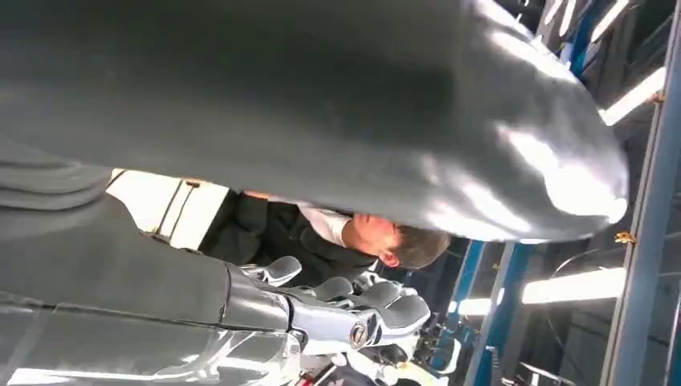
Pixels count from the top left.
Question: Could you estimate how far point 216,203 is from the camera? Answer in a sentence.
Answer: Its depth is about 2.5 ft.

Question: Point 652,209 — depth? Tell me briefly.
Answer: Maybe 7.1 ft.

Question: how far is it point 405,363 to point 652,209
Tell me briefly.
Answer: Best guess: 6.0 ft.

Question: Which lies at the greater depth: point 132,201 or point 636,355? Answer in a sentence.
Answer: Point 636,355 is further.

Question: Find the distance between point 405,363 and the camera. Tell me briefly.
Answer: 6.4 ft from the camera.

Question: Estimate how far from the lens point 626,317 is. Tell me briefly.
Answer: Estimated at 6.6 ft.

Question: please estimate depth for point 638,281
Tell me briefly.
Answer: About 6.7 ft.

